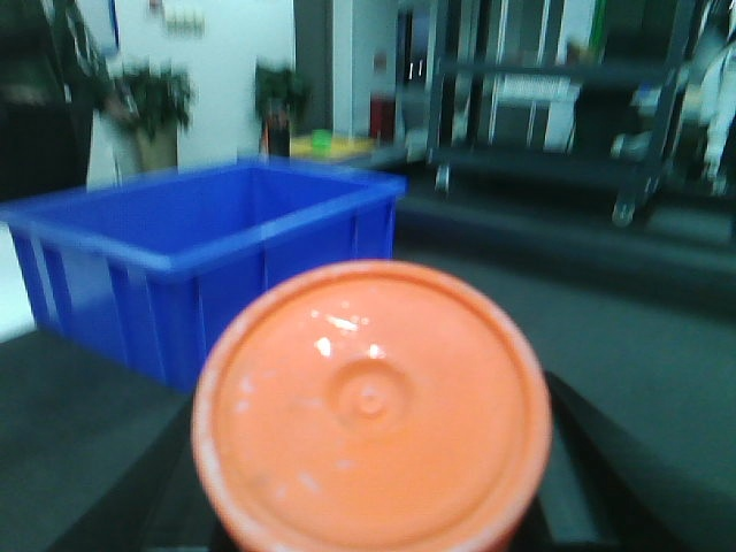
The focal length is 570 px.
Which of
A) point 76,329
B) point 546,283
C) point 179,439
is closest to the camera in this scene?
point 179,439

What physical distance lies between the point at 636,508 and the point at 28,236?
76.9 cm

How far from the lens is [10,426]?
1.888ft

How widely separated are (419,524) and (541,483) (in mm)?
23

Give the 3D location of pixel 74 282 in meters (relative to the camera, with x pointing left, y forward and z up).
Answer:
(0.343, 0.666, -0.029)

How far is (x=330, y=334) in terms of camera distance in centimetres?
10.3

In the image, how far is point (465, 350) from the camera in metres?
0.100

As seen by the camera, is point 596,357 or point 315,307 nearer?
point 315,307

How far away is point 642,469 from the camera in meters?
0.084

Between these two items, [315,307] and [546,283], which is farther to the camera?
[546,283]

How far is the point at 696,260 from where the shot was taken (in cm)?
86.3

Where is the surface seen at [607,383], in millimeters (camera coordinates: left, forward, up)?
(-288, 682, -151)

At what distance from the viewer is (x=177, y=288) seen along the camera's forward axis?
0.576 metres

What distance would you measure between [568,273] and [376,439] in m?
0.956

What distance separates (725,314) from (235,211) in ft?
2.650

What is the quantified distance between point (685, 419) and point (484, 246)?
0.503 metres

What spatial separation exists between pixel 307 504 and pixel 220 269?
55.1 centimetres

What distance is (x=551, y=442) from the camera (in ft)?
0.305

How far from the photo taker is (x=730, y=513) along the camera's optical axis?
69 mm

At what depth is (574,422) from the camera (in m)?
0.102

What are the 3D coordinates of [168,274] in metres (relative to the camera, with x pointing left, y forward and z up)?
(0.194, 0.551, -0.016)

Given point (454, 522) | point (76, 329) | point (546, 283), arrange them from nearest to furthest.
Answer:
point (454, 522)
point (76, 329)
point (546, 283)
